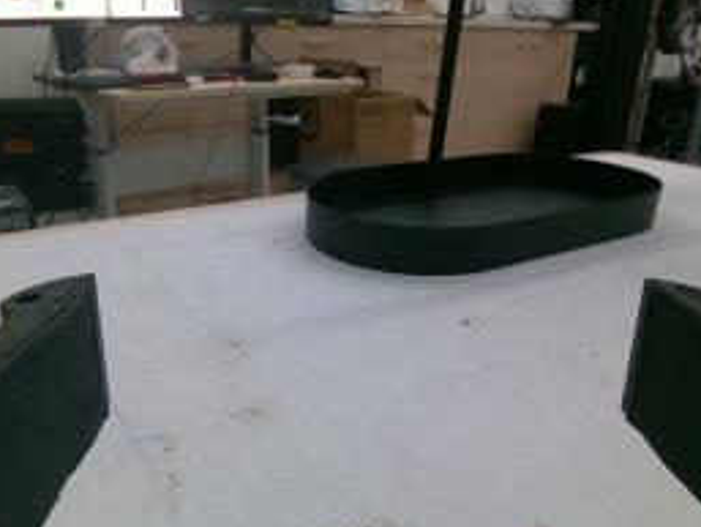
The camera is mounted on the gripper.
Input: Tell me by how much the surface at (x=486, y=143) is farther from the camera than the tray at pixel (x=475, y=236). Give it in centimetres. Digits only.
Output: 230.6
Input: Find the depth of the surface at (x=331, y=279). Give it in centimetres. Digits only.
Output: 36.9
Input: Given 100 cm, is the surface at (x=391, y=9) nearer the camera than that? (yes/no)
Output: No.
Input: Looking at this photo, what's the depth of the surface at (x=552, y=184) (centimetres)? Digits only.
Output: 57.6
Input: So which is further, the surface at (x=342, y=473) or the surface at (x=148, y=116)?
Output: surface at (x=148, y=116)
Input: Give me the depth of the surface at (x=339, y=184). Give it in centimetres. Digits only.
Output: 50.1
